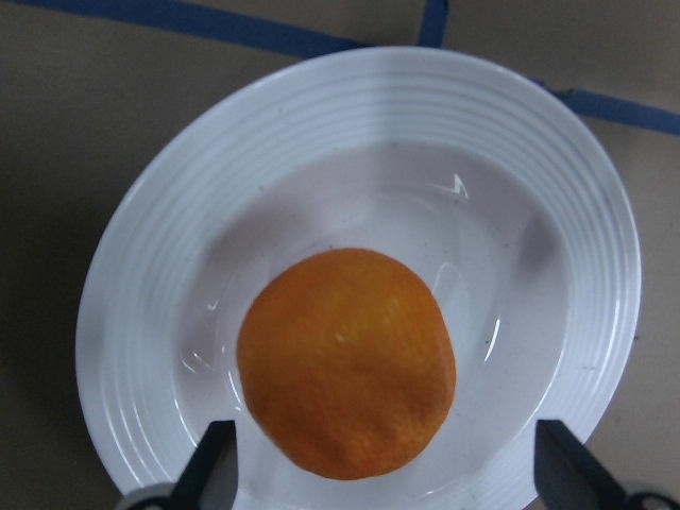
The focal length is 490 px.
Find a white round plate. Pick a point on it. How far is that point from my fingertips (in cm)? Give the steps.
Where the fingertips would meet: pixel (380, 433), depth: about 16.0 cm
White round plate: pixel (430, 158), depth: about 18.1 cm
Ahead = object depth - fingertip depth = 18.1 - 16.0 = 2.1 cm
Right of the fingertips: about 2.0 cm
Down from the fingertips: about -9.4 cm
Total distance = sqrt(ahead^2 + right^2 + down^2) = sqrt(2.1^2 + 2.0^2 + (-9.4)^2) = 9.8 cm
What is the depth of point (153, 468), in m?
0.185
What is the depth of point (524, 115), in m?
0.181
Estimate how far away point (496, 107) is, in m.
0.178
